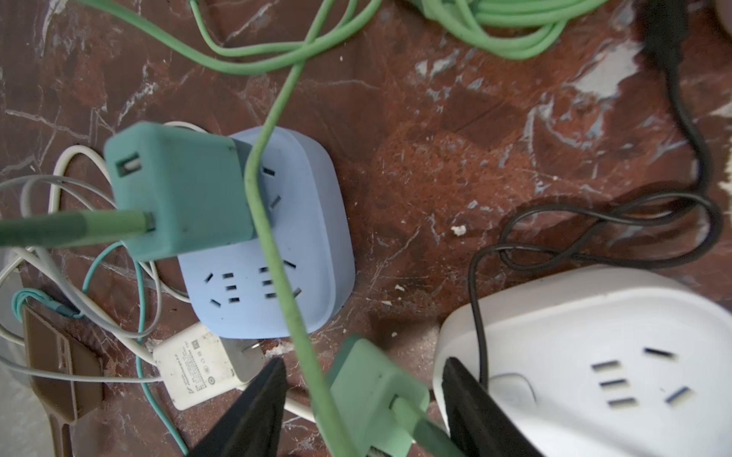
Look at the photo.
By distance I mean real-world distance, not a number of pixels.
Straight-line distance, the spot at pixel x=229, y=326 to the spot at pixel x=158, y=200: 86 mm.
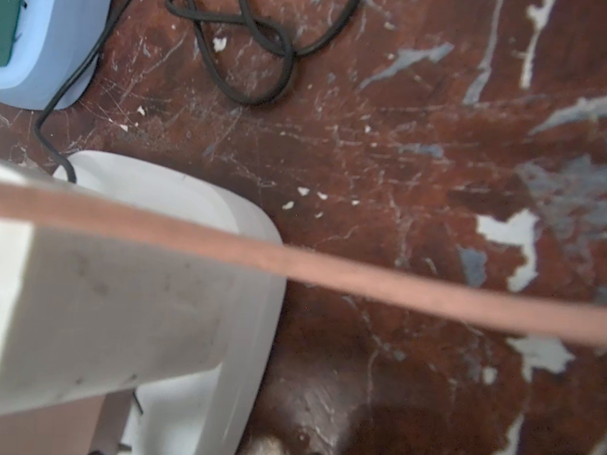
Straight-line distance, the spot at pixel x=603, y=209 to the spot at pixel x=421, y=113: 42 mm.
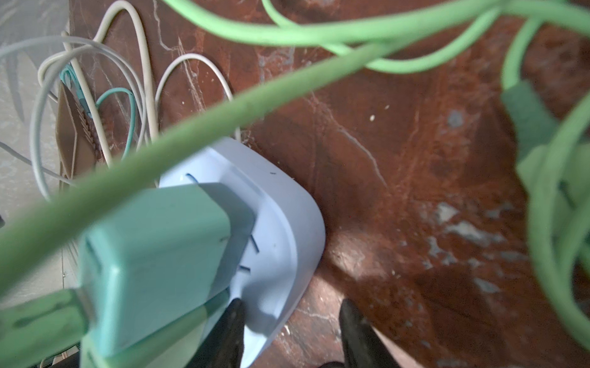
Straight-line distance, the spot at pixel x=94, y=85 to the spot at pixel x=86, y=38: 55 mm.
